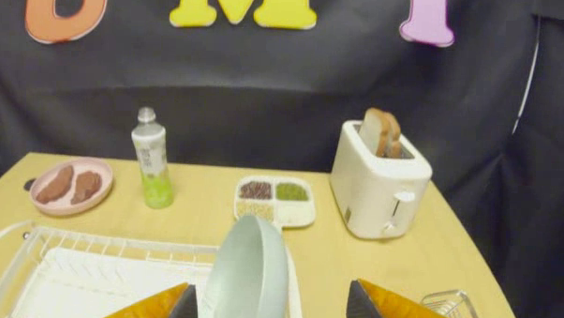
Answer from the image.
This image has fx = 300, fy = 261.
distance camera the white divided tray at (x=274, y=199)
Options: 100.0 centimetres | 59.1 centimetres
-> 59.1 centimetres
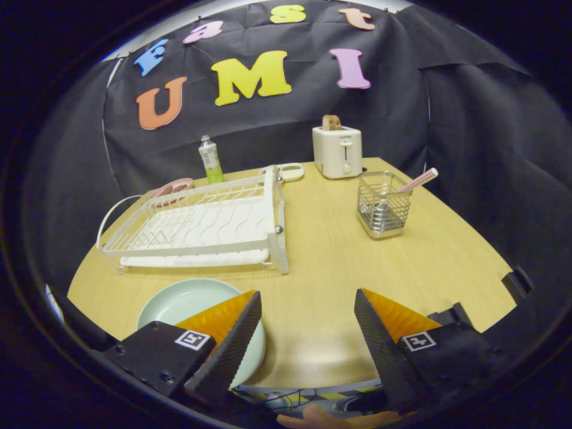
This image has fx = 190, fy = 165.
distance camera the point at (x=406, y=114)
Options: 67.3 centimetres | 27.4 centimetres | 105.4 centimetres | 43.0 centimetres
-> 67.3 centimetres
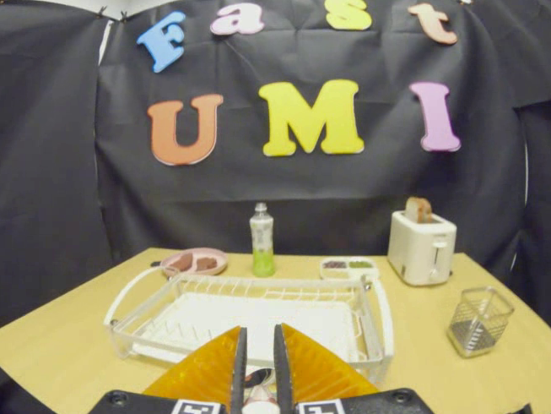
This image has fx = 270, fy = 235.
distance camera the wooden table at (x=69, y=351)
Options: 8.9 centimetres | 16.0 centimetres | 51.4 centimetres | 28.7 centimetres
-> 28.7 centimetres
